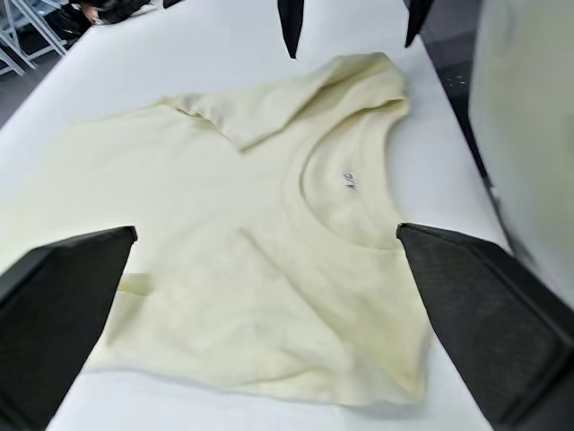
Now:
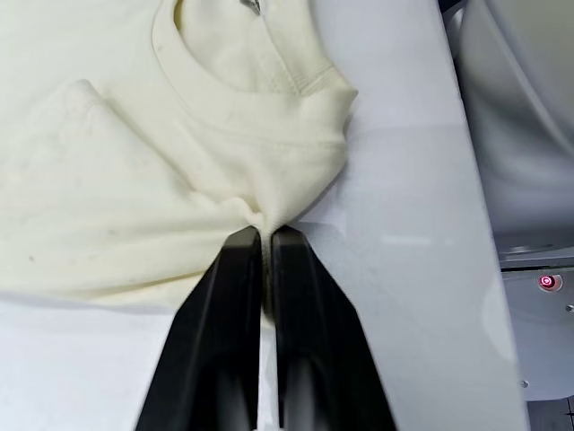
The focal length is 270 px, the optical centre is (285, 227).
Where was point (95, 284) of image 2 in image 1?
[261, 366]
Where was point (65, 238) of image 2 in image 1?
[237, 332]
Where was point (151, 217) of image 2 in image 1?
[299, 320]
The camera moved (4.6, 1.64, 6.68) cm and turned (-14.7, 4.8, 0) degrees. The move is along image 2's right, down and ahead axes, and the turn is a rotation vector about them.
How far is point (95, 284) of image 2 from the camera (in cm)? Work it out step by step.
In image 1: (261, 366)
Lens distortion: small
Without the rotation = (261, 366) rotated by (14.7, -4.8, 0) degrees = (241, 288)
Disparity in x = 241 - 95 = 146 px
Pixels from centre = 241 - 285 = -44 px
Depth = (focal length * move right - pixels from centre * move ahead) / disparity = (270 * 4.6 - (-44) * 6.68) / 146 = (1242 - (-293.92)) / 146 = 1535.92 / 146 = 10.5 cm
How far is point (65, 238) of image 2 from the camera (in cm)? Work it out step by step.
In image 1: (237, 332)
Lens distortion: small
Without the rotation = (237, 332) rotated by (14.7, -4.8, 0) degrees = (217, 259)
Disparity in x = 217 - 65 = 152 px
Pixels from centre = 217 - 285 = -68 px
Depth = (focal length * move right - pixels from centre * move ahead) / disparity = (270 * 4.6 - (-68) * 6.68) / 152 = (1242 - (-454.24)) / 152 = 1696.24 / 152 = 11.2 cm
